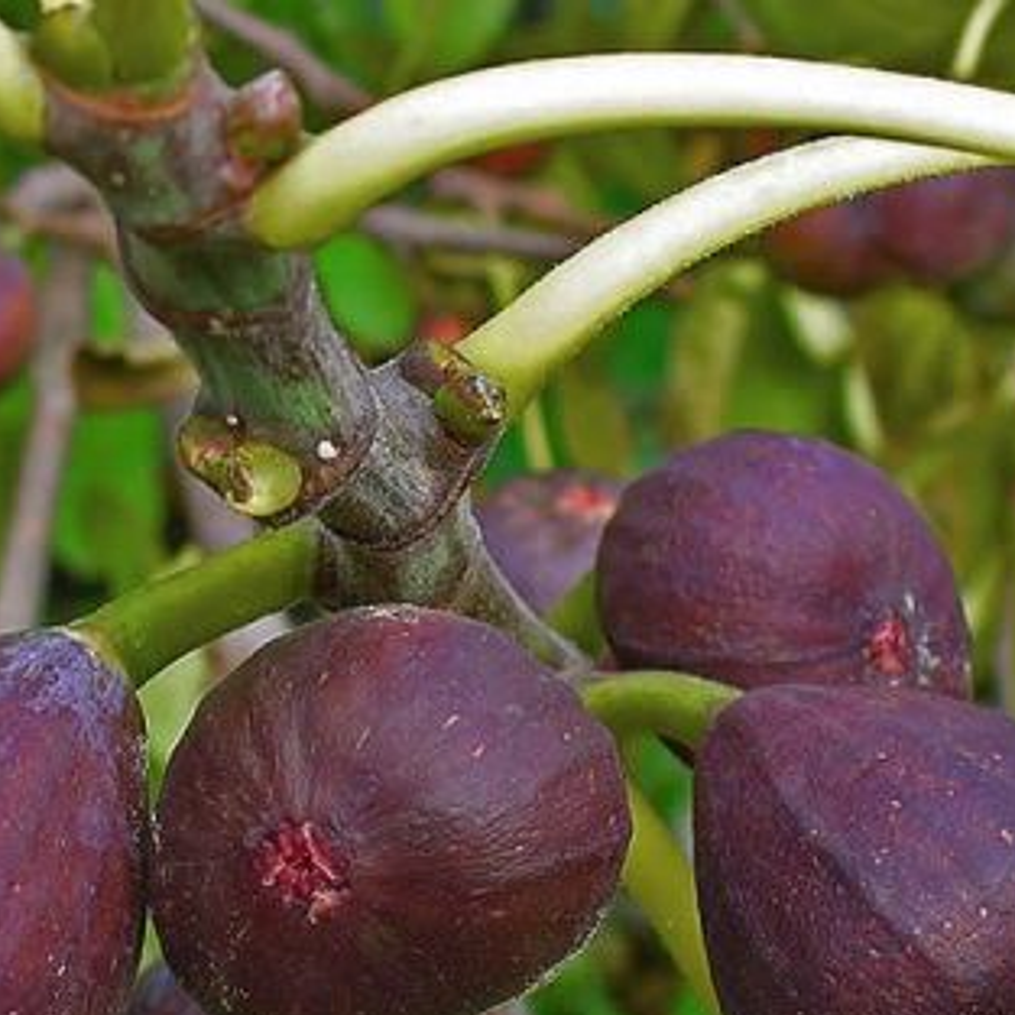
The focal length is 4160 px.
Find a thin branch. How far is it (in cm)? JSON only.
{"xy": [43, 449], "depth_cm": 63.5}
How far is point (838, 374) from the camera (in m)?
0.828
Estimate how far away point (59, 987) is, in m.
0.352
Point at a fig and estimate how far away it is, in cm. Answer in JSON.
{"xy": [955, 932], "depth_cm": 36.2}
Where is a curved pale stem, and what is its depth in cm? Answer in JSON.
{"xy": [679, 251], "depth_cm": 35.3}
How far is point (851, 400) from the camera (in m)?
0.819
